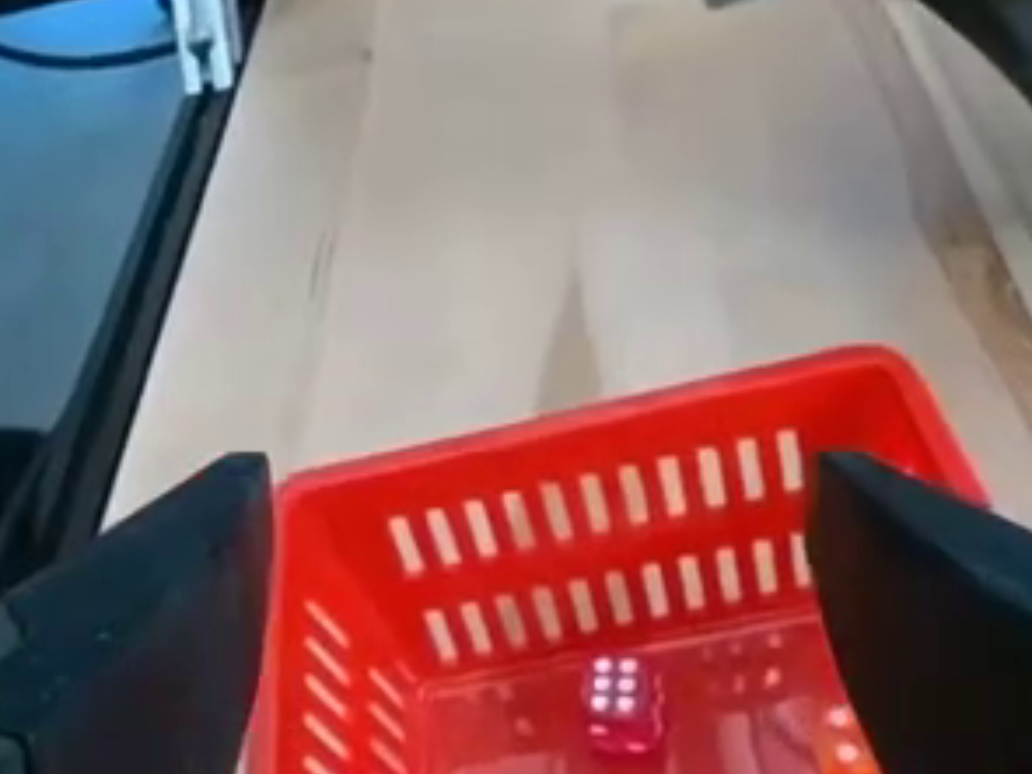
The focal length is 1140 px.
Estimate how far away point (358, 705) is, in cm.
20.0
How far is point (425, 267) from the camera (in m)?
0.329
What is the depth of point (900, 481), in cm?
9.6
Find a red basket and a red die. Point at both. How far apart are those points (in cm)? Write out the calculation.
Red basket: at (554, 541), depth ≈ 21.0 cm
Red die: at (624, 698), depth ≈ 20.4 cm
Offset in the image plane ≈ 3.0 cm
Depth offset = 21.0 - 20.4 = 0.6 cm
Distance = sqrt(offset in the image plane^2 + depth offset^2) = sqrt(3.0^2 + 0.6^2) = 3.1 cm
